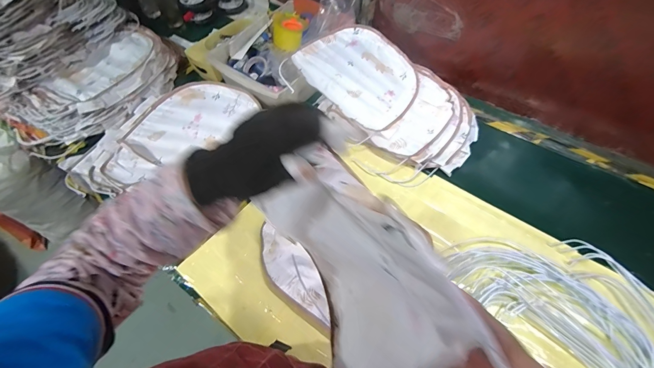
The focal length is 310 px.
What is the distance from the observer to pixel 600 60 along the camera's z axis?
30.42 inches

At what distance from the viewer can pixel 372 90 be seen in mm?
958

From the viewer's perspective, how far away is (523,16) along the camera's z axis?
79.7 cm

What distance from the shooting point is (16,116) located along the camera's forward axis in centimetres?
99.1

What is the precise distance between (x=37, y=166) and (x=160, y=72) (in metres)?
0.532

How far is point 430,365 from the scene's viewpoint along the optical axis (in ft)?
0.802

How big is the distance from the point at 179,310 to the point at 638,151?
1744mm

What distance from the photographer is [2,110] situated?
1.005 metres

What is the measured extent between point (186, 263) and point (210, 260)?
5.8 cm

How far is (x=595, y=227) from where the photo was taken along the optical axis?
76.9 cm

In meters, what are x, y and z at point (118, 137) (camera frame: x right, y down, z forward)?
(-0.608, -0.134, 0.887)

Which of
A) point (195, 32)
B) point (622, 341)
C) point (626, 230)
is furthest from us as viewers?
point (195, 32)

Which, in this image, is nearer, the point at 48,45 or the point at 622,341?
the point at 622,341

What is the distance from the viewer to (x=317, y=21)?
41.69 inches

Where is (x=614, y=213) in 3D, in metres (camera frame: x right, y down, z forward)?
(0.742, 0.076, 0.787)

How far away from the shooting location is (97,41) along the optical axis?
1061mm

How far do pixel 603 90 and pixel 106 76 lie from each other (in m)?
1.456

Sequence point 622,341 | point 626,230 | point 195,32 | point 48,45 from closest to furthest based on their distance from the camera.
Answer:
point 622,341 < point 626,230 < point 48,45 < point 195,32

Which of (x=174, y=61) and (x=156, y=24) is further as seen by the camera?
(x=156, y=24)

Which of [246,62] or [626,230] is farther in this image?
[246,62]

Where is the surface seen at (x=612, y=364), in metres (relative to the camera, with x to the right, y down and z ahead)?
(0.561, 0.355, 0.599)

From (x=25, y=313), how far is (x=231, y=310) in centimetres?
45.1

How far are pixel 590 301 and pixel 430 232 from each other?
35.6cm
